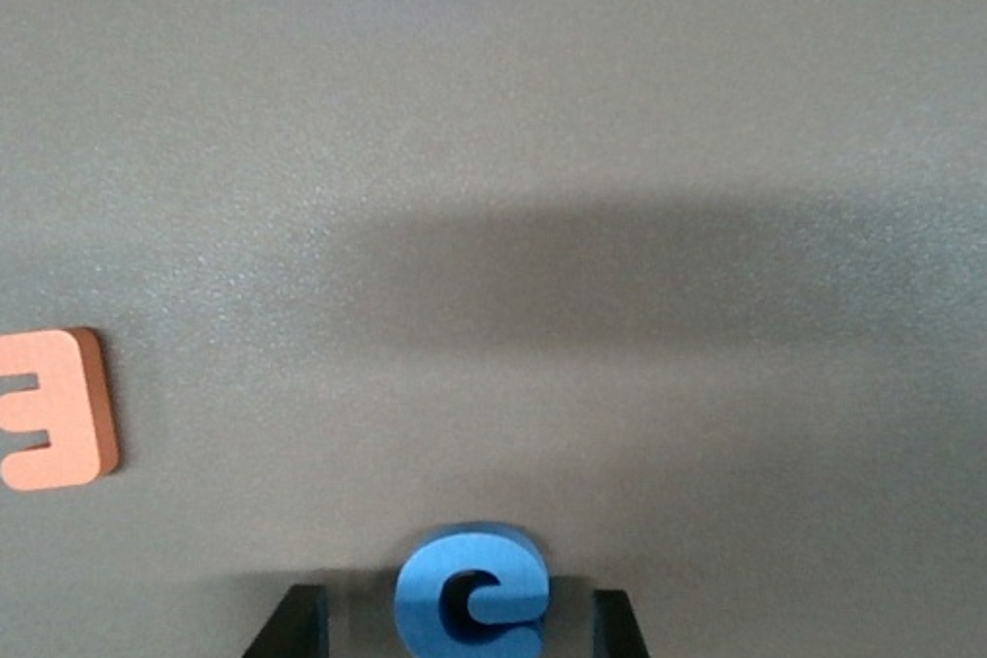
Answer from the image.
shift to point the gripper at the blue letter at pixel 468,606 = right: 3 millimeters, up: 12 millimeters
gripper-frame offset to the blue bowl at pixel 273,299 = can't see any blue bowl
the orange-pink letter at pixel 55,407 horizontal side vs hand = left
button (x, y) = can't see any button
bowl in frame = no
